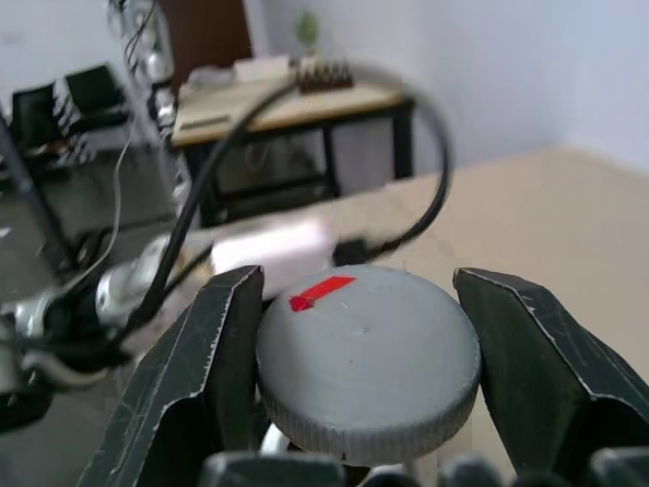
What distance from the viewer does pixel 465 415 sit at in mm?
78

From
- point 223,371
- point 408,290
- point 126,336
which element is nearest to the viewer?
point 223,371

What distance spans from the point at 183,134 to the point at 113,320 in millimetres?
1066

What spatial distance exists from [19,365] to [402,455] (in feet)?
1.004

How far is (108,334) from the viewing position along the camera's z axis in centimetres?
26.9

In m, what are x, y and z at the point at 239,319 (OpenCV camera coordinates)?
(-0.016, 0.014, 0.080)

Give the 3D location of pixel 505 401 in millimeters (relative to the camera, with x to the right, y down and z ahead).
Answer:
(34, 29, 81)

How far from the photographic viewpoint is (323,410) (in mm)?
74

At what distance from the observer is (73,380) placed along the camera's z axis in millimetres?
295

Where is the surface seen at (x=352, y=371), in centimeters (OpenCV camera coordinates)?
(0.5, 2.3, 8.0)

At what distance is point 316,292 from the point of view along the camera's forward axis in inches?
3.83

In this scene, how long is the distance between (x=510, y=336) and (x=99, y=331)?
0.261 meters

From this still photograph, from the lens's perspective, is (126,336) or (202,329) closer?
(202,329)

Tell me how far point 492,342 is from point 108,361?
275mm

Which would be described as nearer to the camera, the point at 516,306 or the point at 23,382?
the point at 516,306

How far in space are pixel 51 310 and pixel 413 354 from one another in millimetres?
275

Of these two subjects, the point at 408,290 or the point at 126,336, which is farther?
the point at 126,336

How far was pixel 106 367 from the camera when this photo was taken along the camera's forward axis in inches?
11.57

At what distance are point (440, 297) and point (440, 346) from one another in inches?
0.56

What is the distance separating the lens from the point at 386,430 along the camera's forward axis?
0.229 feet

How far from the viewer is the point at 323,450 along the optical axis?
0.073 meters

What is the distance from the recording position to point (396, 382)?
7.7cm

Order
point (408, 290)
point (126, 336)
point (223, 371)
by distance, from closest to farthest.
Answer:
1. point (223, 371)
2. point (408, 290)
3. point (126, 336)
